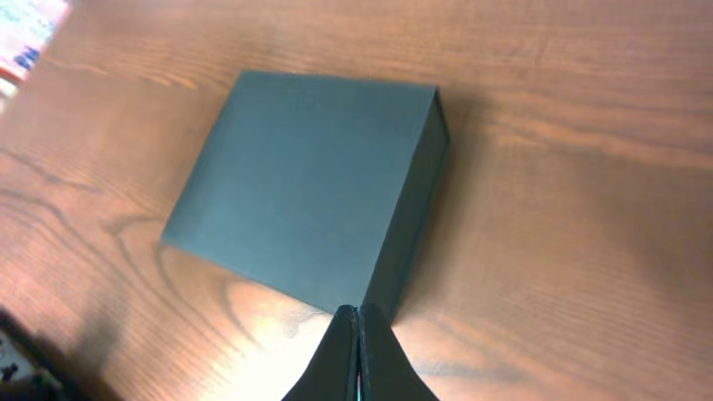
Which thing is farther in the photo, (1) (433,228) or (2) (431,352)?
(1) (433,228)

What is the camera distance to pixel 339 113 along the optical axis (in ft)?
0.958

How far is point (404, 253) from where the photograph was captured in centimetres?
29.1

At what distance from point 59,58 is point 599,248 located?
3.077 feet

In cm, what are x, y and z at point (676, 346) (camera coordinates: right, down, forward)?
(21.0, 9.6, 23.2)

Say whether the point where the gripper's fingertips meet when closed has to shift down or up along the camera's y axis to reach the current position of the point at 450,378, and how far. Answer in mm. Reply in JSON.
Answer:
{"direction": "down", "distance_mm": 101}

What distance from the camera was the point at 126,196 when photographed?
0.486 m

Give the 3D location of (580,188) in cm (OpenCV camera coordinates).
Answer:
(18.1, -0.8, 28.5)

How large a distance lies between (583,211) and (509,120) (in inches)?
3.95

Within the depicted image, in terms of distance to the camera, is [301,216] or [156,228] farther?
[156,228]

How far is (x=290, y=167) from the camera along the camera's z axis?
0.292m

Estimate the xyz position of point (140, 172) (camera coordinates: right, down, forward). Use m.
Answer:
(-0.291, -0.037, 0.493)

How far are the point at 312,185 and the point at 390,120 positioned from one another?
0.077m

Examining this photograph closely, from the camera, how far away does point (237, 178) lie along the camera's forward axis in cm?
30.9

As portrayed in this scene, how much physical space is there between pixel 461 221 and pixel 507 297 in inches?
2.80

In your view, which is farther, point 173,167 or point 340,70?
point 173,167

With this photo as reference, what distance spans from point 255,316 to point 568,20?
1.356ft

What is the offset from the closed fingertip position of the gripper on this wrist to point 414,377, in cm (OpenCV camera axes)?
(1.0, -0.6, -3.6)

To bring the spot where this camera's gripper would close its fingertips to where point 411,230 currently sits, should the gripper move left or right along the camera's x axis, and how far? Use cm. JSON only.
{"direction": "right", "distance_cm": 4.8}

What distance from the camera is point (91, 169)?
1.765 feet

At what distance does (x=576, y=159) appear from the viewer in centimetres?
29.4

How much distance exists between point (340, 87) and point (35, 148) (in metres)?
0.630

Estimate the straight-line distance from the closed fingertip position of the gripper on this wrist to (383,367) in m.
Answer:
0.034

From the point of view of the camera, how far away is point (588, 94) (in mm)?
309

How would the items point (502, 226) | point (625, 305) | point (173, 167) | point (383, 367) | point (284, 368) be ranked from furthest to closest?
point (173, 167) → point (284, 368) → point (502, 226) → point (625, 305) → point (383, 367)

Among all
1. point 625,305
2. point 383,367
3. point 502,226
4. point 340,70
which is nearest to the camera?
point 383,367

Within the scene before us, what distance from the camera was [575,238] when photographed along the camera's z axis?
27.5 centimetres
